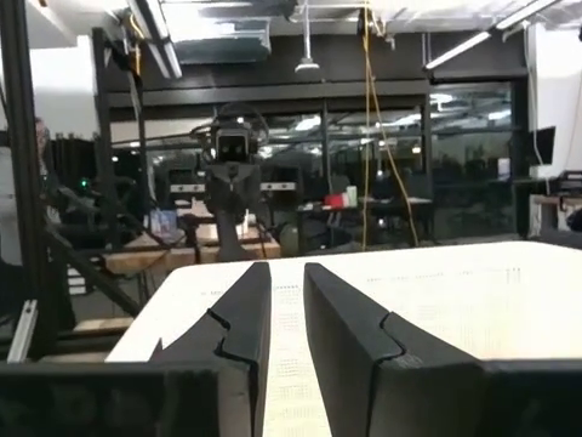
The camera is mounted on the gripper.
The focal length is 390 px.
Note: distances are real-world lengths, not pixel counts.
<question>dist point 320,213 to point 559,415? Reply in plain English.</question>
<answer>The distance from point 320,213 to point 559,415 is 172.8 inches.</answer>
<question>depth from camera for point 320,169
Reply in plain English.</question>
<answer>The camera sees point 320,169 at a depth of 187.2 inches.</answer>
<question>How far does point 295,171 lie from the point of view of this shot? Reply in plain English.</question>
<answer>From where the picture was taken, point 295,171 is about 22.8 inches away.</answer>
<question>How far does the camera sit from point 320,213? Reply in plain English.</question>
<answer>The distance from the camera to point 320,213 is 173.9 inches.</answer>
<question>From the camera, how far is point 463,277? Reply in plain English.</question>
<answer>The scene depth at point 463,277 is 16.5 inches.</answer>
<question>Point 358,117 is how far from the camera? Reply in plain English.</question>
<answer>The scene depth at point 358,117 is 188.5 inches.</answer>
